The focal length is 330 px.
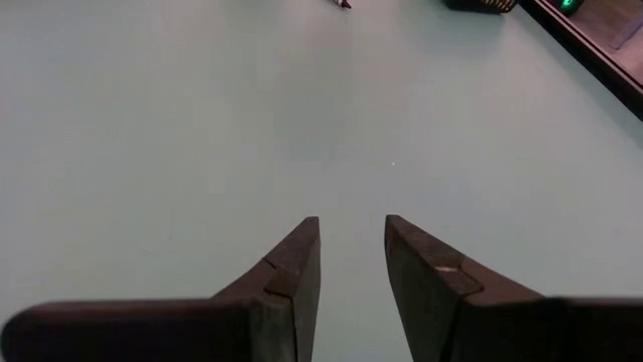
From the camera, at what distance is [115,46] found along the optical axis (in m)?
0.262

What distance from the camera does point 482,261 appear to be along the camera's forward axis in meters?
0.191

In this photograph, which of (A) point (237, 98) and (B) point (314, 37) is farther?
(B) point (314, 37)

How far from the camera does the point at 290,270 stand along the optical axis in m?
0.069

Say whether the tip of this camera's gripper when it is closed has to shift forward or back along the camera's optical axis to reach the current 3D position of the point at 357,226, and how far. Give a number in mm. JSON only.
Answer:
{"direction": "forward", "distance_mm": 84}

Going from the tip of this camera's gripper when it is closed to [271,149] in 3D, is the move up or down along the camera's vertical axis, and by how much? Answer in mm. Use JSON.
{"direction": "up", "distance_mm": 41}

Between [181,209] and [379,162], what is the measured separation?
0.130 m

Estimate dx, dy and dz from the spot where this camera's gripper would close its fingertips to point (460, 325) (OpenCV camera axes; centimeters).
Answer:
(1.5, 0.8, -5.0)

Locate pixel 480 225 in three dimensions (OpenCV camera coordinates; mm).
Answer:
(102, 27, 207)

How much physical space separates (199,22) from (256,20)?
54 millimetres

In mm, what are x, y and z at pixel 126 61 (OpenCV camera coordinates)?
(-152, -94, 253)

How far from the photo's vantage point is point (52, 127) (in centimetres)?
20.4

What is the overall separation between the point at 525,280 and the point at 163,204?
0.212 meters

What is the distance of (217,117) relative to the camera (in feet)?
0.757

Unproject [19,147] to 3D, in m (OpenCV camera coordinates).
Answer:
(-0.178, -0.021, 0.191)

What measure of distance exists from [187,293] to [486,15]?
1.495 feet

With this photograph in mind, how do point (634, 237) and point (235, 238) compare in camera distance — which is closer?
point (235, 238)

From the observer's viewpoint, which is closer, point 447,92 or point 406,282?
point 406,282

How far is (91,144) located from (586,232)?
32.6 centimetres

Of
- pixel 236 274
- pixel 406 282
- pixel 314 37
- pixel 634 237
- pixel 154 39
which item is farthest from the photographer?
pixel 314 37

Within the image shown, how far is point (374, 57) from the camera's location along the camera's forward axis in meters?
0.309

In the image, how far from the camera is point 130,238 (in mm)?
168

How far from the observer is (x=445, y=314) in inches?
2.54

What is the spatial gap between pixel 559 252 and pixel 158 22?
1.188 feet

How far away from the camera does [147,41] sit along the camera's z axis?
27.3 centimetres

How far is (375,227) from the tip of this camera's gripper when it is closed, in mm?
88

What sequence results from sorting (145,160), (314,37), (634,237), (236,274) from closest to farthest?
(236,274) → (145,160) → (634,237) → (314,37)
